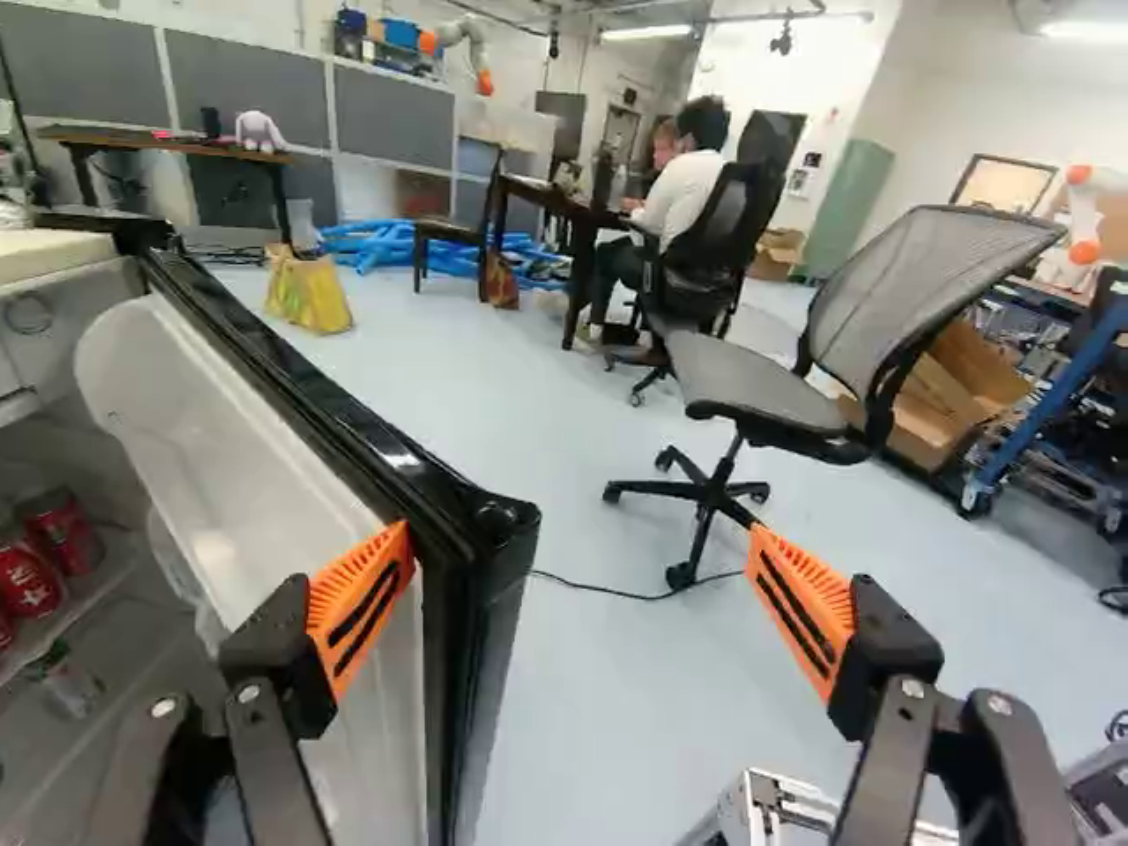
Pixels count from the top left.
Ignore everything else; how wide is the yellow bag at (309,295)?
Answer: 1.3 feet
